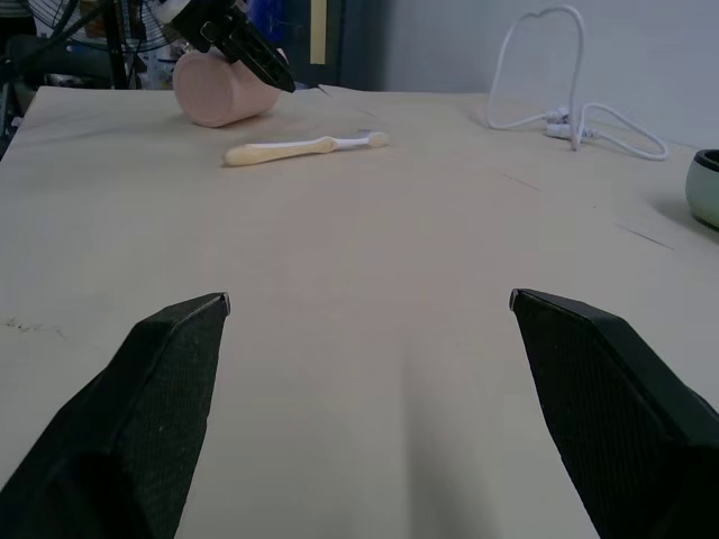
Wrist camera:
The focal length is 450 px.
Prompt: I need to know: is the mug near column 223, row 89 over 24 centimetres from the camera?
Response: yep

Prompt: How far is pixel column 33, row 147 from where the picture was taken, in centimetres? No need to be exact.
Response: 37 centimetres.

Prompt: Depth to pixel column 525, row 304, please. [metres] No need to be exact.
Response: 0.10 metres, roughly.

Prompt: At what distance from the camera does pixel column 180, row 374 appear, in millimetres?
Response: That's 73 millimetres.

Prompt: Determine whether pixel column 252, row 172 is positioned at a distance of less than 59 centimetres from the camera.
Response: yep

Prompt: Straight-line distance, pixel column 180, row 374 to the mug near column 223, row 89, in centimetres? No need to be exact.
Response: About 41 centimetres, straight-line.

